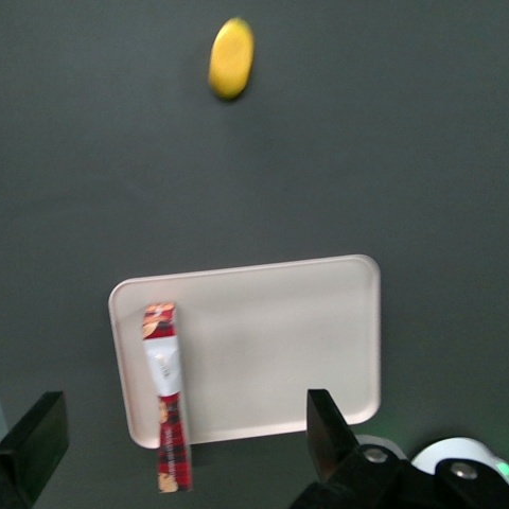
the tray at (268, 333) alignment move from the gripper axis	9.3cm right, 12.2cm down.
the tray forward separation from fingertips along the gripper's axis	41.0cm.
